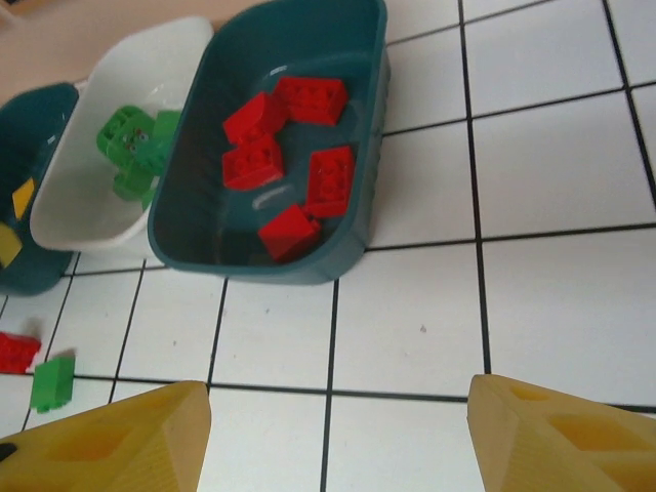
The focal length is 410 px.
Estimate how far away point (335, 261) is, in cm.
25.6
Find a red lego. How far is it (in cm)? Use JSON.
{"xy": [315, 101], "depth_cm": 33.8}
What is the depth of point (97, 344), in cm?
36.9
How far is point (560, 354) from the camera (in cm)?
22.5
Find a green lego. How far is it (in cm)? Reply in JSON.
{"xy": [53, 374], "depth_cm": 35.5}
